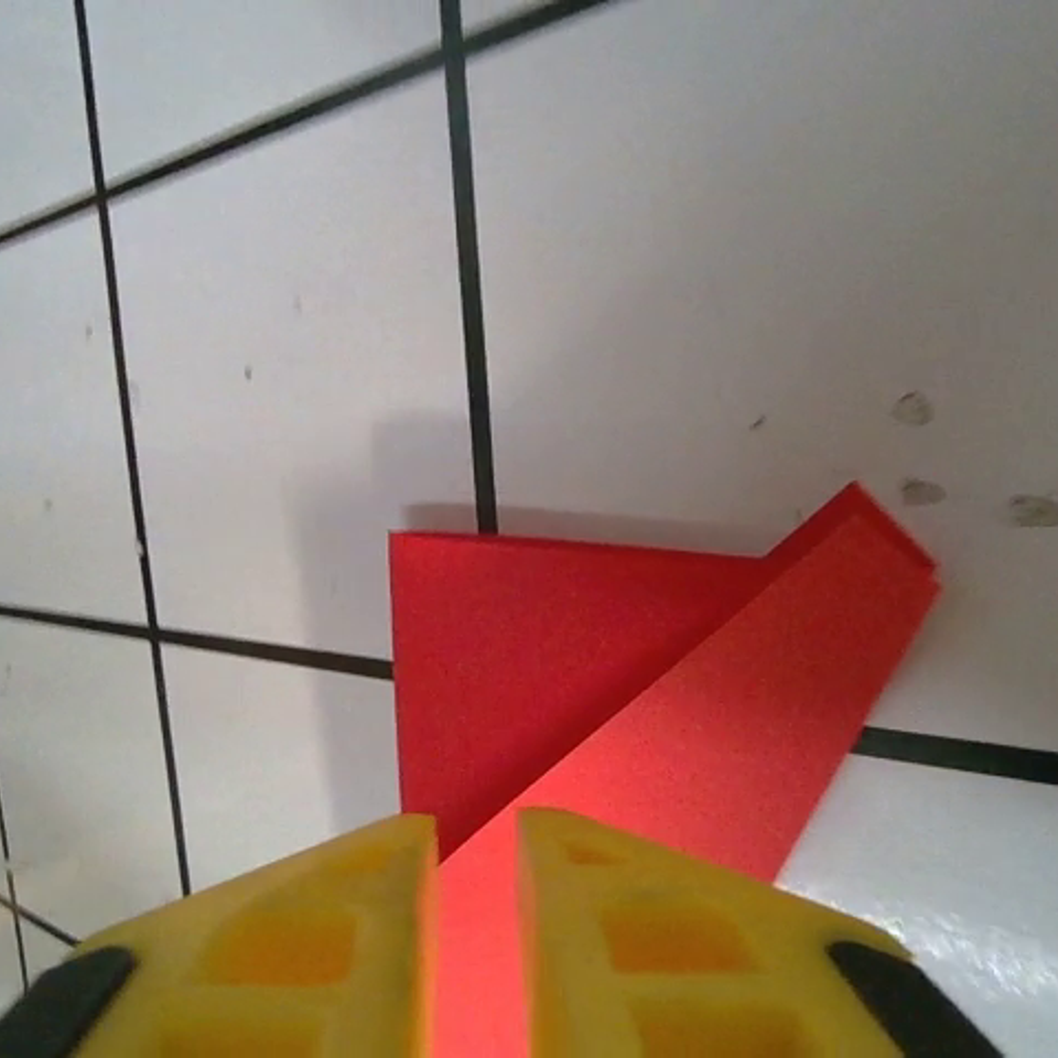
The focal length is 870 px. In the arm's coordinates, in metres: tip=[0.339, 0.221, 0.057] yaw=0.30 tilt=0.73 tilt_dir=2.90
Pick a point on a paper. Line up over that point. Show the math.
Paper: pixel (633, 664)
Spot straight below the gripper: (612, 771)
Offset right in the picture ≈ 0.000 m
Offset up in the picture ≈ 0.014 m
Picture right, in the arm's axes = (cos(yaw), sin(yaw)) = (cos(0.30), sin(0.30)) = (0.955, 0.296)
Picture up, in the arm's axes = (-sin(yaw), cos(yaw)) = (-0.296, 0.955)
Move = offset right · picture right + offset up · picture up = 0.000 · (0.955, 0.296) + 0.014 · (-0.296, 0.955) = (-0.004, 0.013) m
Target = tip + move = (0.339, 0.221) + (-0.004, 0.013) = (0.335, 0.234) m
Length of the move = √((-0.004)² + 0.013²) = 0.014 m
Lined up before moving (within 0.02 m)? 0.014 < 0.02, so yes
